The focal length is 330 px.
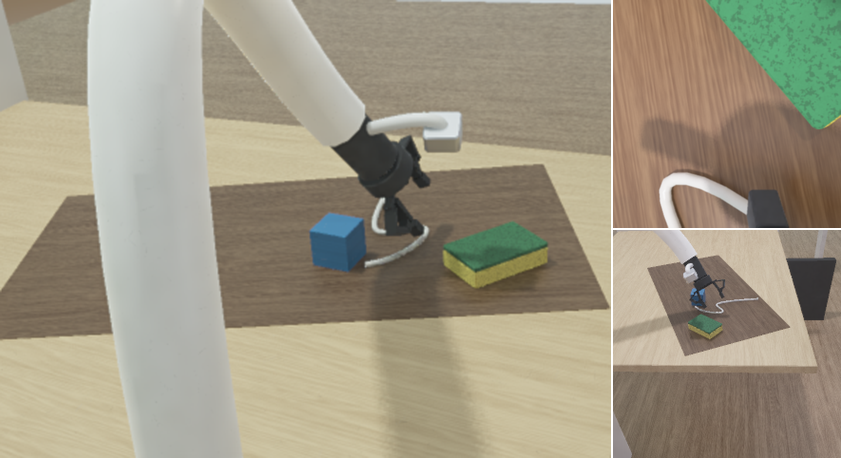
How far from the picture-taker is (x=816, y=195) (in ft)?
0.495

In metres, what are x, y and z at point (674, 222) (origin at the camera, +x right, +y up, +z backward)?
(-0.028, -0.057, -0.171)

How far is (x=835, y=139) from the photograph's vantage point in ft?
0.487

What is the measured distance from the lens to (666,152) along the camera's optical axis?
179mm

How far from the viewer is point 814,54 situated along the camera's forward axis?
0.125m

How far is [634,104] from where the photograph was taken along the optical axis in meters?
0.187

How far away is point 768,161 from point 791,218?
2.8cm

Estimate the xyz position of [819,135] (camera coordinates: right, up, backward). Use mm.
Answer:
(41, -10, -151)

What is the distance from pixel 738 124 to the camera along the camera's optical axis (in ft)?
0.539

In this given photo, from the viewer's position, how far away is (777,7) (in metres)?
0.130

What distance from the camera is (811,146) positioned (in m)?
0.152

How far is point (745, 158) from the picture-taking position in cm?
16.3

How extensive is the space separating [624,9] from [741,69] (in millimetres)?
82

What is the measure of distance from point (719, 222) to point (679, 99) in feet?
0.221

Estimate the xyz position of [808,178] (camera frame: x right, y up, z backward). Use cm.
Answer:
(3.7, -2.9, -15.2)

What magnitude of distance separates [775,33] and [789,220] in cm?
8.5
